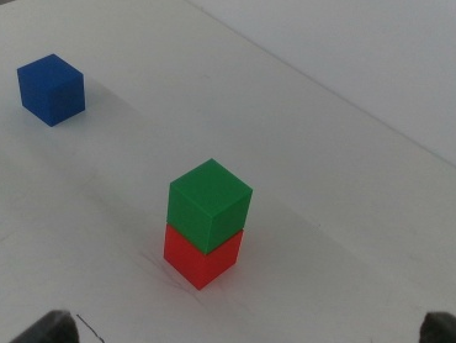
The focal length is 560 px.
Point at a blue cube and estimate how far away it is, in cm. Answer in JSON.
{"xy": [51, 80], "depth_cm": 59.6}
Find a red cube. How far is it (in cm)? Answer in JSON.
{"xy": [201, 267], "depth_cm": 48.6}
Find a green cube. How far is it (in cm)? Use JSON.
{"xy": [210, 194], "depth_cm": 45.2}
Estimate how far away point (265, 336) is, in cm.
48.8
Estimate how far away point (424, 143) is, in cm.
70.0
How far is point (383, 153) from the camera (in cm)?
68.1
